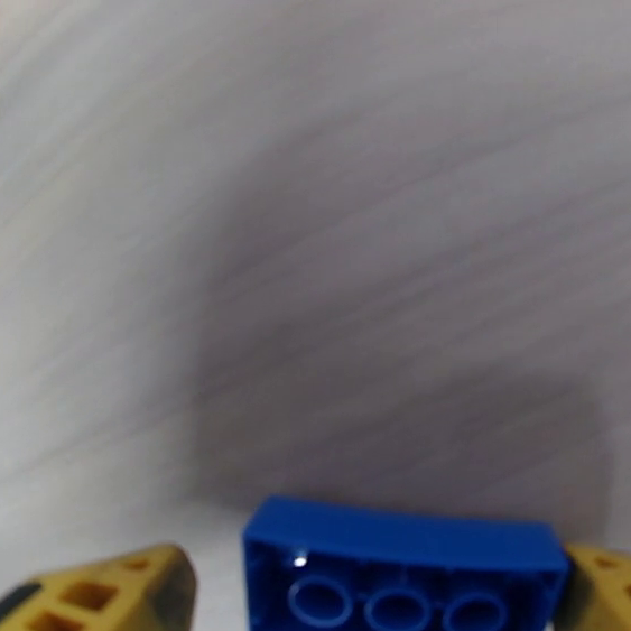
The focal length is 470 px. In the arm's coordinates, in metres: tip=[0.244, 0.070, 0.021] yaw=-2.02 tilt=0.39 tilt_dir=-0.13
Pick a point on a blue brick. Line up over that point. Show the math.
Blue brick: pixel (384, 590)
Spot straight below the gripper: (385, 576)
Offset right in the image ≈ 0.001 m
Offset up in the image ≈ 0.003 m
Image right, in the arm's axes = (cos(yaw), sin(yaw)) = (cos(-2.02), sin(-2.02)) = (-0.434, -0.901)
Image up, in the arm's axes = (-sin(yaw), cos(yaw)) = (0.901, -0.434)
Move = offset right × image right + offset up × image up = 0.001 × (-0.434, -0.901) + 0.003 × (0.901, -0.434) = (0.002, -0.002) m
Goal = tip + move = (0.244, 0.070) + (0.002, -0.002) = (0.246, 0.068) m
Length of the move = √(0.002² + (-0.002)²) = 0.003 m
Lined up already (within 0.02 m)? 0.003 < 0.02, so yes
